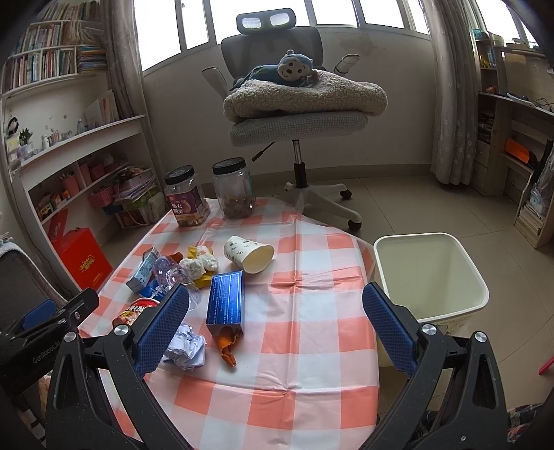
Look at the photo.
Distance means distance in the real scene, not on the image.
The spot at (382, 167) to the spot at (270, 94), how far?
1103 mm or so.
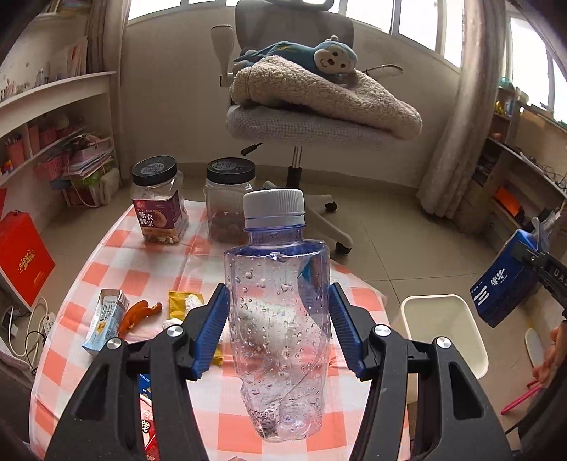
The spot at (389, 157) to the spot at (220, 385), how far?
1499 mm or so.
